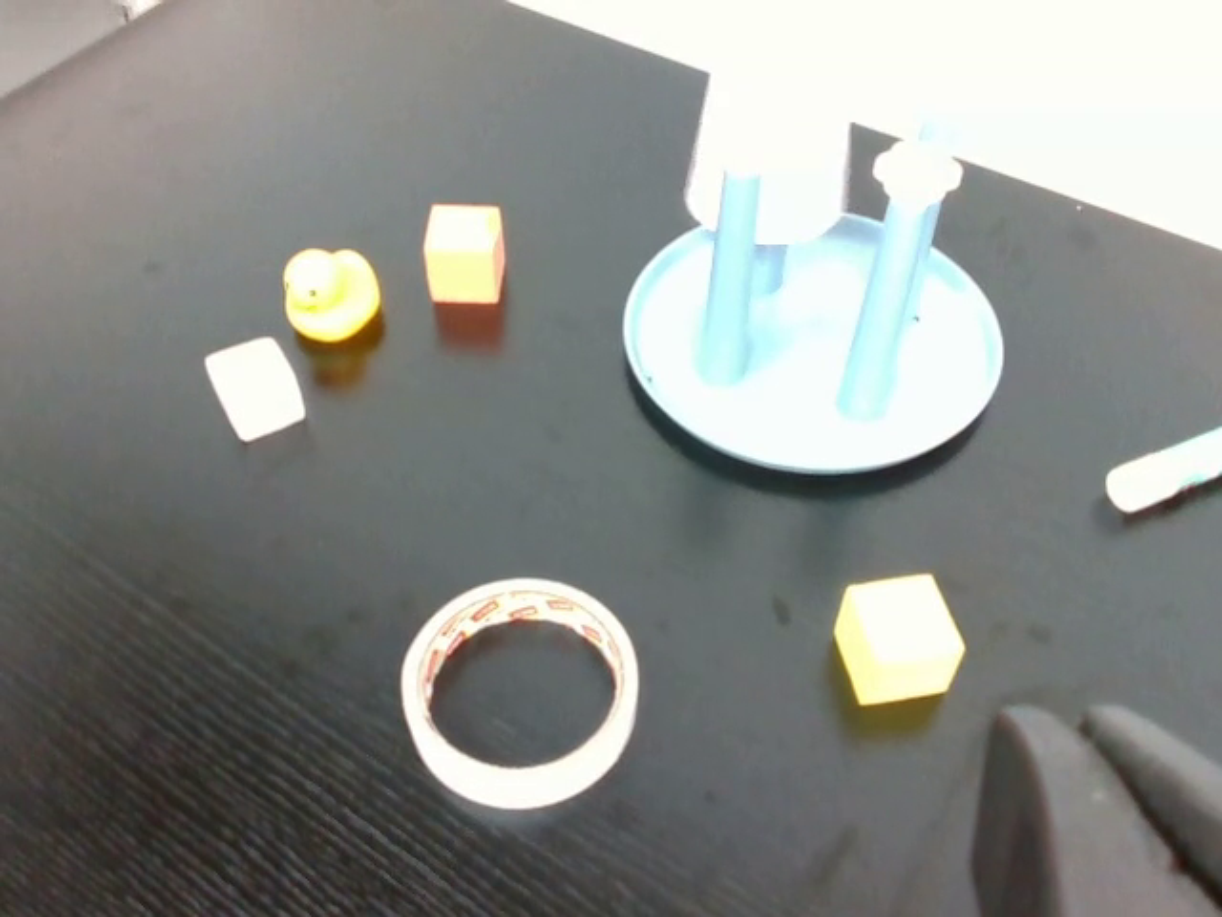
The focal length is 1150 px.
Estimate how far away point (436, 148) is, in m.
0.72
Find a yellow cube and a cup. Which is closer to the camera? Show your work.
Yellow cube: pixel (896, 640), depth ≈ 43.6 cm
Cup: pixel (774, 151), depth ≈ 51.3 cm
Compare the depths: 43.6 < 51.3
Closer: yellow cube
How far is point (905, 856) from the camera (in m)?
0.42
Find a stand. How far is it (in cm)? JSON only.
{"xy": [812, 365], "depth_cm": 57.3}
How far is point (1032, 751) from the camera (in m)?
0.10
